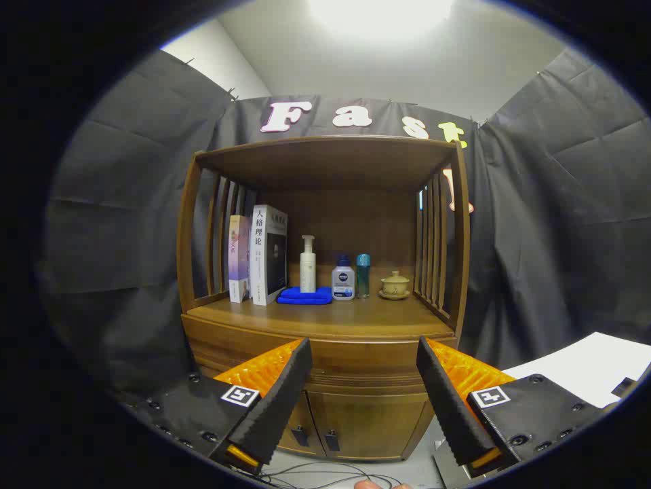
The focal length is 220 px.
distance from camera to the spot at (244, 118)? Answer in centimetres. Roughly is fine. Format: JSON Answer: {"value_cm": 123}
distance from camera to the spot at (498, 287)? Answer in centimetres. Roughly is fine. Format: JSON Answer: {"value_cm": 86}
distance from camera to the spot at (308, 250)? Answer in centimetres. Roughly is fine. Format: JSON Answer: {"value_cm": 63}
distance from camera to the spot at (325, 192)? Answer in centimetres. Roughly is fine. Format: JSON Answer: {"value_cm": 73}
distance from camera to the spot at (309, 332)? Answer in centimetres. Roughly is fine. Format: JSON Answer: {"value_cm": 36}
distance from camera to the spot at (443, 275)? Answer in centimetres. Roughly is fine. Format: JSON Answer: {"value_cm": 40}
